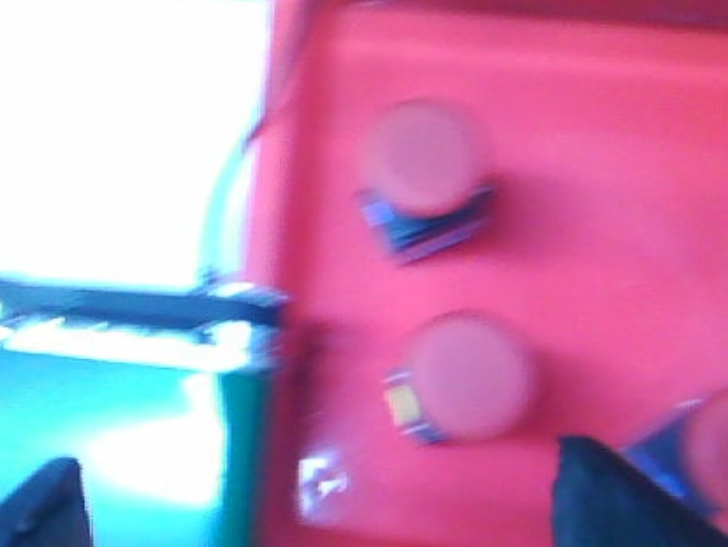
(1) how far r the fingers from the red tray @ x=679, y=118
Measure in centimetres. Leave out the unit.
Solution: 28.1
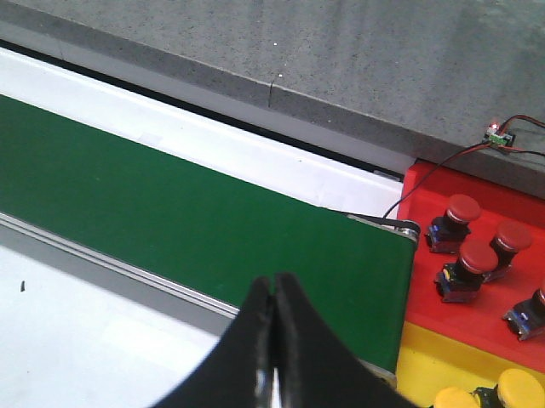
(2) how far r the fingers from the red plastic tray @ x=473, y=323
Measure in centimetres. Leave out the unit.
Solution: 42.8
